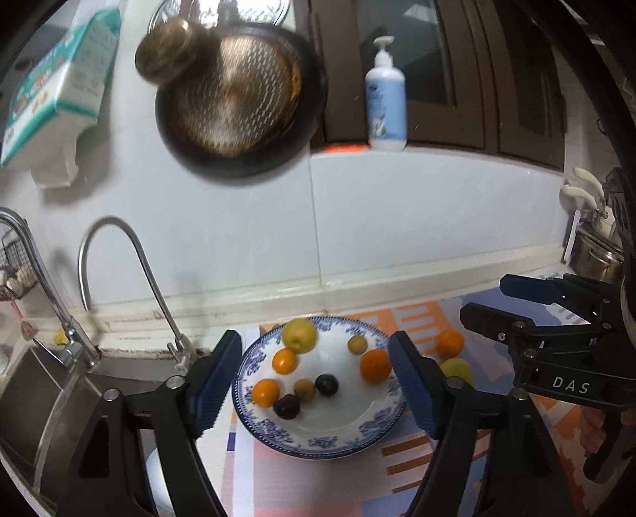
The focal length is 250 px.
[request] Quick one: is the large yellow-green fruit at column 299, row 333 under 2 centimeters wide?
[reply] No.
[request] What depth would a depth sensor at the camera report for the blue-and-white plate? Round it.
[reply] About 22 centimeters.
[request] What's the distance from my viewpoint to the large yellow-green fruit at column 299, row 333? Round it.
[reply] About 30 centimeters.
